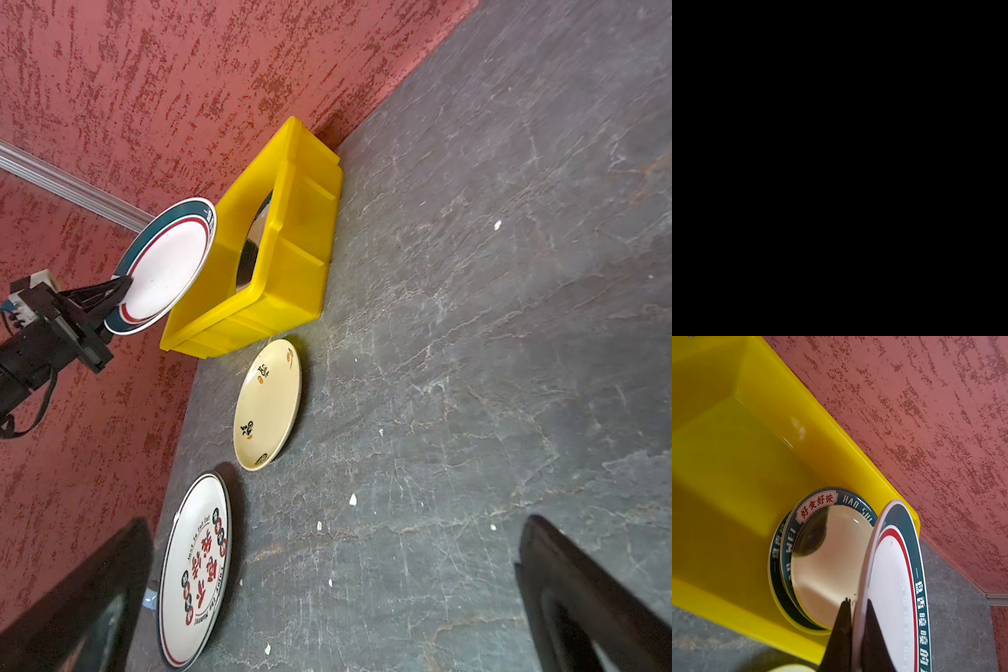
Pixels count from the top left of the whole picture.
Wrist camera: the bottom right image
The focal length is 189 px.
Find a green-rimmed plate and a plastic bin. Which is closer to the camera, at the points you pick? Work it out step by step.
Green-rimmed plate: at (891, 583), depth ≈ 16.7 cm
Plastic bin: at (690, 453), depth ≈ 22.1 cm
Comparison: 16.7 < 22.1
Closer: green-rimmed plate
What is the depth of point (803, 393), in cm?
24.4
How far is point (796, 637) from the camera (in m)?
0.157
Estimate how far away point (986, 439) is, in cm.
30.5
